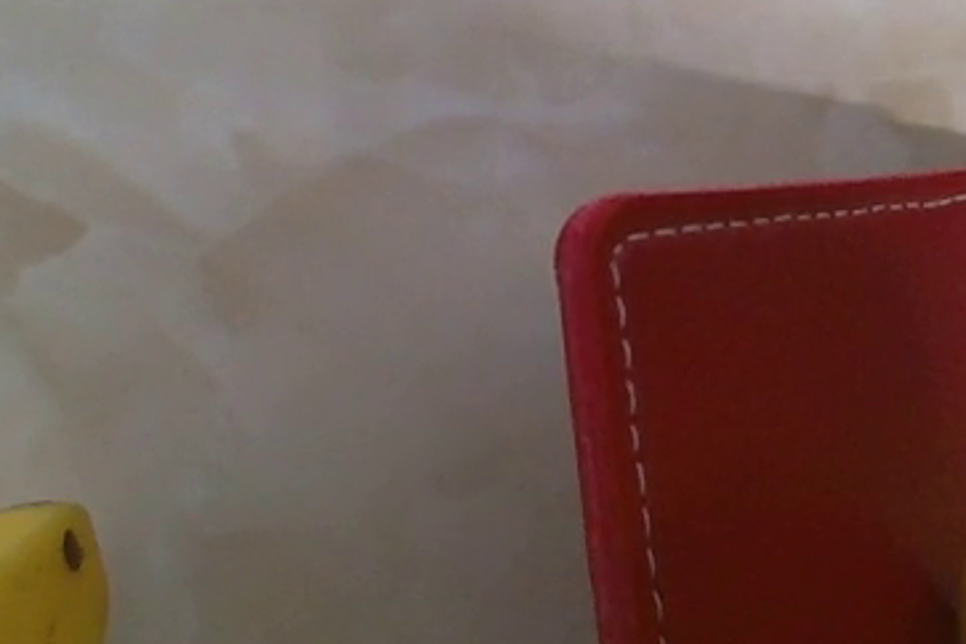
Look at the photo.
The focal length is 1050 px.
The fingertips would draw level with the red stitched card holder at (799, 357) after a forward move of 0.3 inches.
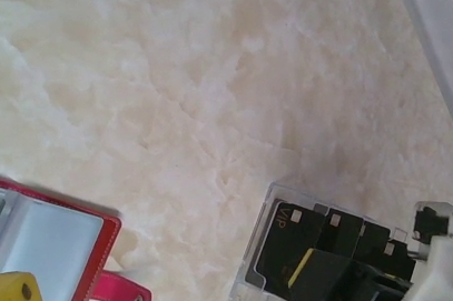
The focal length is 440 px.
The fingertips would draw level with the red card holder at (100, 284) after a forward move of 6.8 inches.
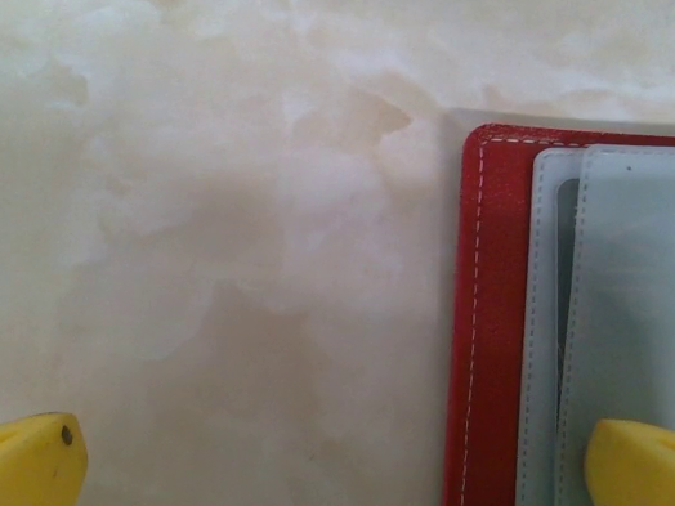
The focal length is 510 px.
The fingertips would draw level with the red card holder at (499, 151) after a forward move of 1.2 inches.
